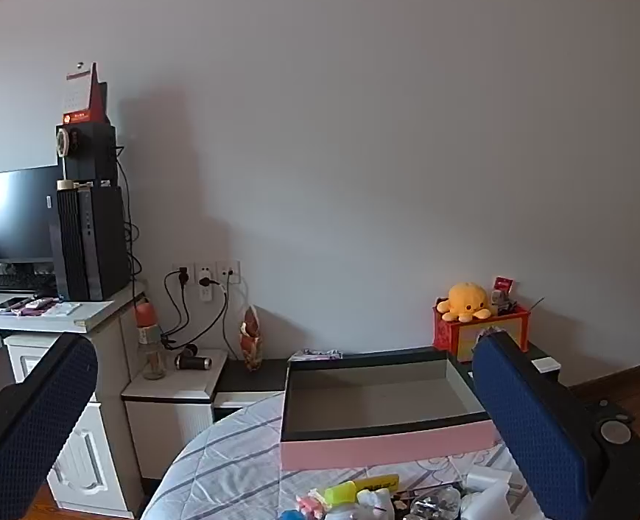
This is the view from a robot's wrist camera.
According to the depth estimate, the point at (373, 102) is 5.3 ft from the camera.
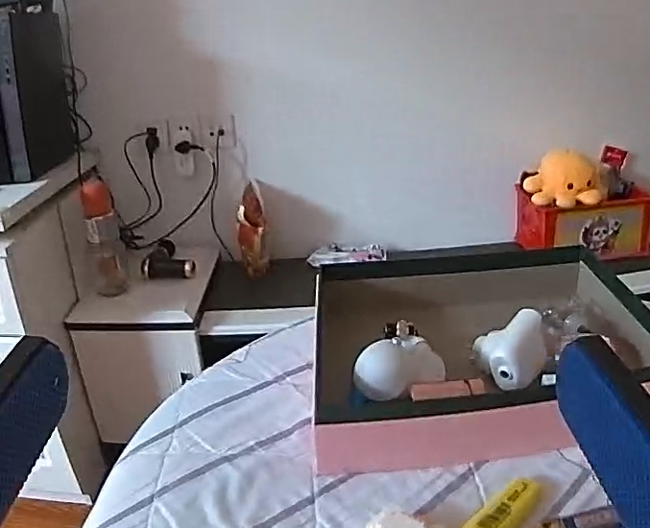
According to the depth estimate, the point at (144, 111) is 4.6 ft from the camera.
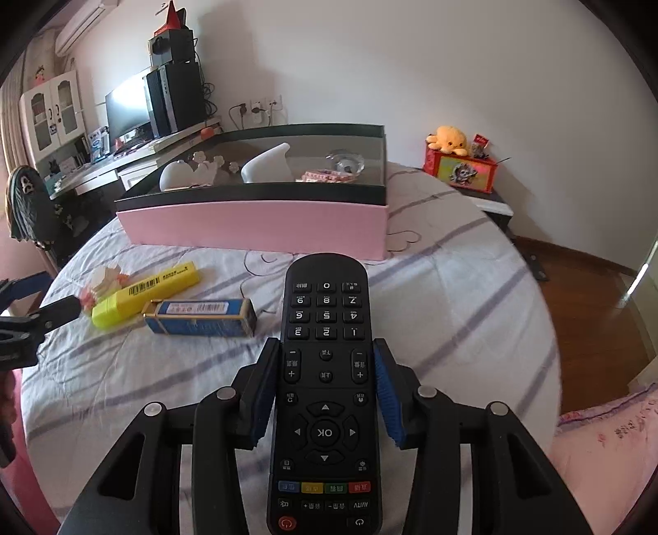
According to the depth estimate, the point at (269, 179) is 0.8 ft from the camera.
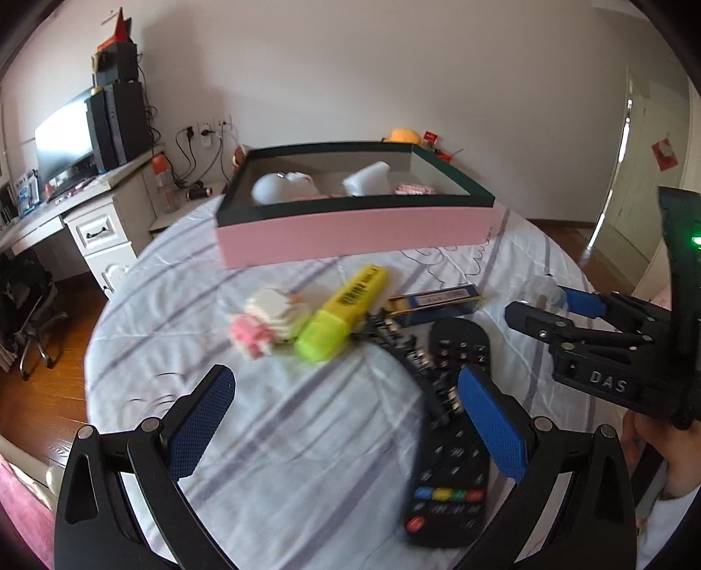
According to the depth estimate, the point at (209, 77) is 2.7 ft from the camera.
